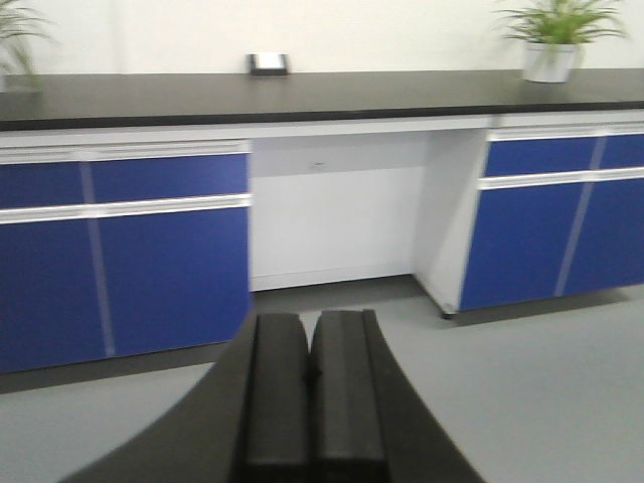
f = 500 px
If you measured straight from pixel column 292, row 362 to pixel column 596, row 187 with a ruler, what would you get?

~5.8 feet

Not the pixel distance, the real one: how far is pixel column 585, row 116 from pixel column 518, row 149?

~0.7 feet

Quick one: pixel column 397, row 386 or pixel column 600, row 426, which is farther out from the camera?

pixel column 600, row 426

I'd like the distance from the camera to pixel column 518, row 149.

~4.8 feet

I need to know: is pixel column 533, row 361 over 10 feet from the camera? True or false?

false

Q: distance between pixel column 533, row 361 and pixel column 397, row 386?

~5.4 feet

